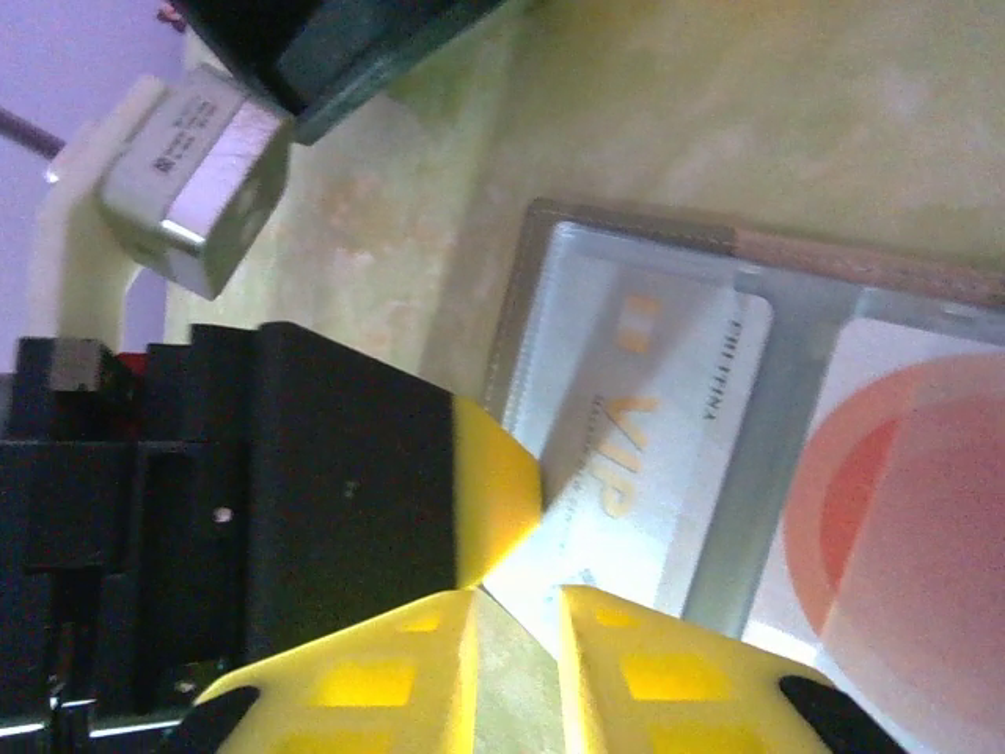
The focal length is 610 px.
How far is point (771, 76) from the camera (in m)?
0.113
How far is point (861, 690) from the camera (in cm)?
9.6
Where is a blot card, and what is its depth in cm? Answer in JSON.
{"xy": [911, 536], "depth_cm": 9.1}
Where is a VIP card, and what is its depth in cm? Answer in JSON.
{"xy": [660, 426], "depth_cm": 12.9}
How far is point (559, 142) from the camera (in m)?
0.157
